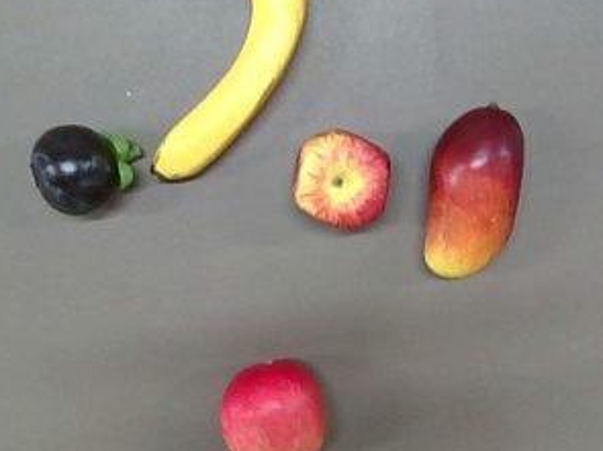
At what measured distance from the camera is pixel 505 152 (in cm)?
52.2

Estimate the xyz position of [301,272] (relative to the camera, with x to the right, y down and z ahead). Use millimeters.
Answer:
(1, 35, 592)

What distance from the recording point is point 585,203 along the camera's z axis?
1.887ft

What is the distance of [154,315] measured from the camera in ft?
1.971

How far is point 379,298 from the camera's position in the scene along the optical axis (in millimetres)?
592

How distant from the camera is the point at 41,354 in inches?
23.94

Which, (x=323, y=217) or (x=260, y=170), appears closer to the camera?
(x=323, y=217)

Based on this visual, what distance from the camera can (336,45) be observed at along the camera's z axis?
56.9 centimetres

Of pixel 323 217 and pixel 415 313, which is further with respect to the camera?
pixel 415 313

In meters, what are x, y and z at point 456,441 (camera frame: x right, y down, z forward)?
(0.120, 0.168, 0.604)

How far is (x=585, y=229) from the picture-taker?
22.74 inches

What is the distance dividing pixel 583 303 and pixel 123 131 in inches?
14.32

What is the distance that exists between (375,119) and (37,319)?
29.3 centimetres

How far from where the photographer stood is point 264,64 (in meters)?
0.544

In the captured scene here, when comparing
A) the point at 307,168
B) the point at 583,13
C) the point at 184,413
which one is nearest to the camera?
the point at 307,168

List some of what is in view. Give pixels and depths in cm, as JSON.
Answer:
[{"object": "apple", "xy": [344, 182], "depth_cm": 52.1}]

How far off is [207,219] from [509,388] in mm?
263

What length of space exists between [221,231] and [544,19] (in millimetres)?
280
